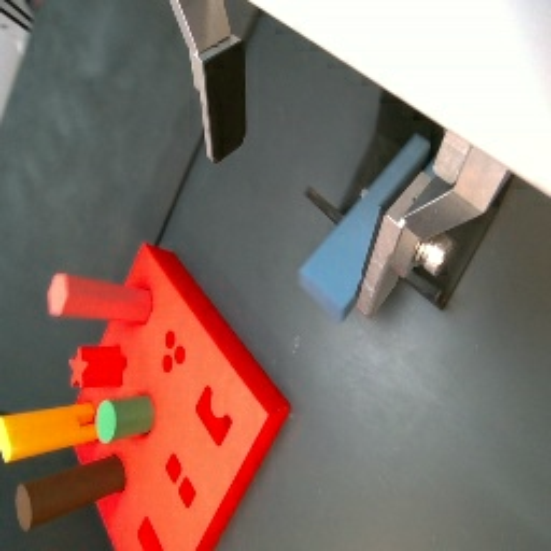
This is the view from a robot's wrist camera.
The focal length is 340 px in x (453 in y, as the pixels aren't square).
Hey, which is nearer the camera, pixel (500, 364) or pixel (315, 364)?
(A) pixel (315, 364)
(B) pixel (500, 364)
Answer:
B
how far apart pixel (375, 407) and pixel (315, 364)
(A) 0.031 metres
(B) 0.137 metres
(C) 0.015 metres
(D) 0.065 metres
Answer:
D
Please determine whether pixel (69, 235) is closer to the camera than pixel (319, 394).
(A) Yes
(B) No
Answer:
B
